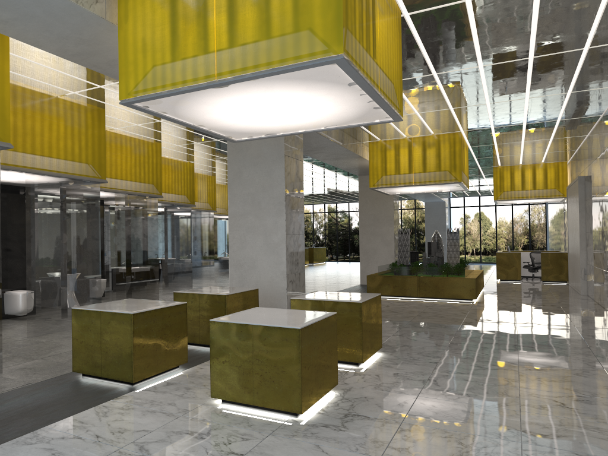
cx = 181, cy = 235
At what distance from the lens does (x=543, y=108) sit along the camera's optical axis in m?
14.4

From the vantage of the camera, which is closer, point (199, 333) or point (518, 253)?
point (199, 333)

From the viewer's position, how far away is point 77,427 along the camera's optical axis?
19.9 ft

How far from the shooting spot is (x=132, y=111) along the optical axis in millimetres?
14435

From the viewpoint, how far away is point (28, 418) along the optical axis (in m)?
6.43

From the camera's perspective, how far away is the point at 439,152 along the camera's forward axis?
58.6 feet

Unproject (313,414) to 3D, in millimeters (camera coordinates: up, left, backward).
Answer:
(-2275, -1673, -6439)

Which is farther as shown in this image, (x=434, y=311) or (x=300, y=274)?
(x=434, y=311)

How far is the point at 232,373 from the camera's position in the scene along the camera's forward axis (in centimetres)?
669

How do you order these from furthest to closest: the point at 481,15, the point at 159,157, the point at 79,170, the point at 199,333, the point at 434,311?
1. the point at 159,157
2. the point at 434,311
3. the point at 79,170
4. the point at 199,333
5. the point at 481,15

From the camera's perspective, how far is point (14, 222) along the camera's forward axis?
15.1 meters

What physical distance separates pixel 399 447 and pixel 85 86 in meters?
9.88

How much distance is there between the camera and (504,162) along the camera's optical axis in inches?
970

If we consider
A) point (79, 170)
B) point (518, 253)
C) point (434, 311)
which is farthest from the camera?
point (518, 253)

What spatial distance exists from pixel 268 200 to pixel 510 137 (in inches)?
458

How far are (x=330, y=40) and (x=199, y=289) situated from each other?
6780 millimetres

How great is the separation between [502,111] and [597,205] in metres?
5.47

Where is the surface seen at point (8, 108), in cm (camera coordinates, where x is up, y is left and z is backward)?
(219, 296, -870)

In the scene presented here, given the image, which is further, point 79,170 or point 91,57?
point 79,170

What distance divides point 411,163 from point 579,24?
9.74 meters

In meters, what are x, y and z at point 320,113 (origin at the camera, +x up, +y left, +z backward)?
(1.86, -2.14, -7.74)

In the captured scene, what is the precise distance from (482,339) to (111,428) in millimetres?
9027

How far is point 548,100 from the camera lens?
44.7 feet
